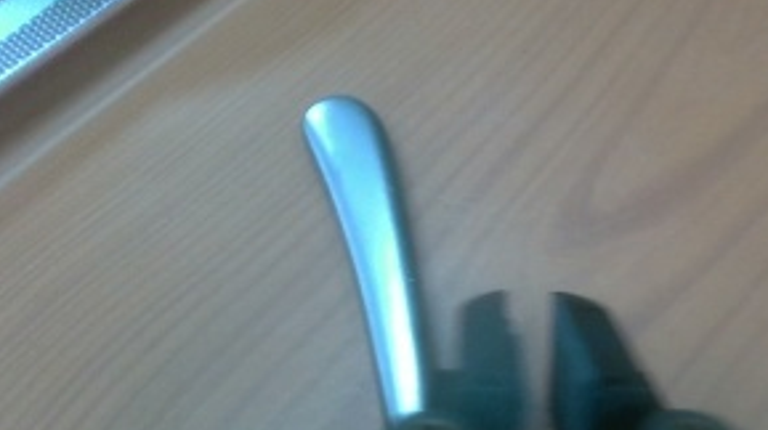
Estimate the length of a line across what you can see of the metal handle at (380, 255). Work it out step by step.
Real span ≈ 1.3 cm
Endpoints: (354, 263), (410, 247)
Apparent span = √((410 − 354)² + (263 − 247)²) = 58 px
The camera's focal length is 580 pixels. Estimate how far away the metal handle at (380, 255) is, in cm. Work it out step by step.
Depth = focal length × real span ÷ apparent span = 580 × 1.3 ÷ 58 = 13.0 cm
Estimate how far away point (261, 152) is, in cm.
13.6
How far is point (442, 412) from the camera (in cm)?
7.3
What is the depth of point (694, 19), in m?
0.154
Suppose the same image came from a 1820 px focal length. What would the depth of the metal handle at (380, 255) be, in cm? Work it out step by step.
Depth = focal length × real span ÷ apparent span = 1820 × 1.3 ÷ 58 = 40.8 cm
